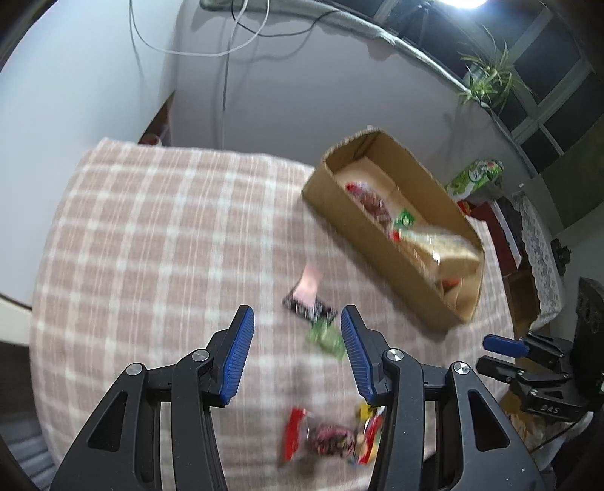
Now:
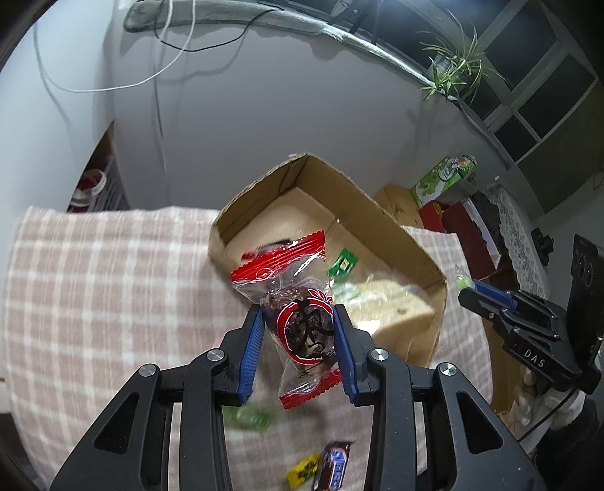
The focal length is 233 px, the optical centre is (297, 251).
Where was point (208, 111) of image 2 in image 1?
[270, 93]
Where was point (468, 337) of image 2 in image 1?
[496, 312]
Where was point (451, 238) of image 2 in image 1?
[482, 226]
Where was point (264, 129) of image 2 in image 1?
[319, 116]
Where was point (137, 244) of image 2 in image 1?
[233, 176]
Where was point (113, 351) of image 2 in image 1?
[198, 268]
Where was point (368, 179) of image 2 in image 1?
hidden
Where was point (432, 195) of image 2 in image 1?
[462, 195]
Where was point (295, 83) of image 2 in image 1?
[351, 78]
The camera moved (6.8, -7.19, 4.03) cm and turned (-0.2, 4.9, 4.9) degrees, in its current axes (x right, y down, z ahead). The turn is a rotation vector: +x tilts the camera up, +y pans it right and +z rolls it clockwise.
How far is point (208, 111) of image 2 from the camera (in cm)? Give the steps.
In image 1: (270, 93)
Lens distortion: too large to triangulate
Depth by eye ≈ 47.9 cm
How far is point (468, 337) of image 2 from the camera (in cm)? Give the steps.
In image 1: (496, 312)
Lens distortion: too large to triangulate
Depth by eye ≈ 33.2 cm
